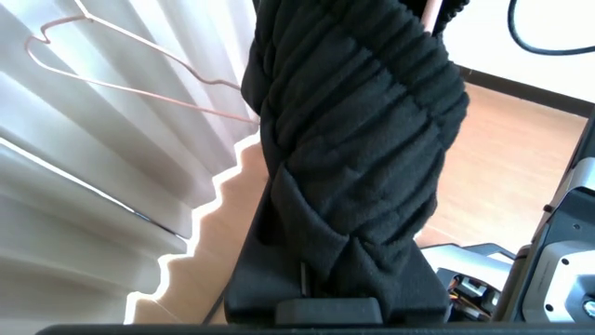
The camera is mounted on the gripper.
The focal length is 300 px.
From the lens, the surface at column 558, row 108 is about 141.8 centimetres away.
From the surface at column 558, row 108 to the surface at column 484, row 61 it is 39.8 centimetres.
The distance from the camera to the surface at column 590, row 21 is 113.0 centimetres.
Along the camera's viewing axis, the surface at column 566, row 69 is 129.2 centimetres out.
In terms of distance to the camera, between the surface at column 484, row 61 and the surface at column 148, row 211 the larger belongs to the surface at column 484, row 61.
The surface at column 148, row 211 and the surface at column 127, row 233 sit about 10.0 centimetres from each other.
